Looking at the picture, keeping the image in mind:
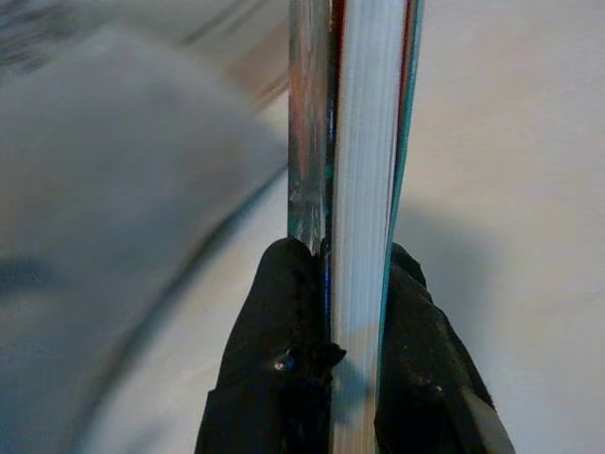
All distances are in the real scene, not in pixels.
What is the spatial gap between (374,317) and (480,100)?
413 mm

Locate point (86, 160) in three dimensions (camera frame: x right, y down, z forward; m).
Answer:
(-0.161, -0.048, 0.287)

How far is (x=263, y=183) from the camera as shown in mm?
412

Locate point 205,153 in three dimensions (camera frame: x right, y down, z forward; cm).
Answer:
(-8.8, -6.4, 35.2)

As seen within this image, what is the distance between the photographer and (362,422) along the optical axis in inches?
2.66

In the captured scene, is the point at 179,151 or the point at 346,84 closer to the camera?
the point at 346,84

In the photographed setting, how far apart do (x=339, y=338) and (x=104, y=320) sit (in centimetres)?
27.8

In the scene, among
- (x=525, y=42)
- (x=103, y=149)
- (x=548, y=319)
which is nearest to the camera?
(x=548, y=319)

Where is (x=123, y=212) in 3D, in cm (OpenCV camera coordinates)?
(-13.6, -0.9, 29.3)

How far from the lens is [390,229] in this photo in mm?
64

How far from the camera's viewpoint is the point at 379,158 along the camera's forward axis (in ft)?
0.20

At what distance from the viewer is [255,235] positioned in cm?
37.5

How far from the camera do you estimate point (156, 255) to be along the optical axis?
1.039 ft

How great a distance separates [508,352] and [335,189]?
0.22m

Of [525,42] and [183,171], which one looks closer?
[183,171]

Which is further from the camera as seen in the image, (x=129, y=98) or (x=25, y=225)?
(x=129, y=98)

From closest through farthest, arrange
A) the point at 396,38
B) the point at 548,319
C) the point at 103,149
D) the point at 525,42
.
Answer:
the point at 396,38 → the point at 548,319 → the point at 103,149 → the point at 525,42

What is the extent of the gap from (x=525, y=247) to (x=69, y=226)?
1.065 feet

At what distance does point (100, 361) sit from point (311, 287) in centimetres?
28.8

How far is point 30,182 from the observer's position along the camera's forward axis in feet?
0.87

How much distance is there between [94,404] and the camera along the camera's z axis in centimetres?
30.3

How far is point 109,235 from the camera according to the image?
0.28 m

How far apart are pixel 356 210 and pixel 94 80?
1.120 feet
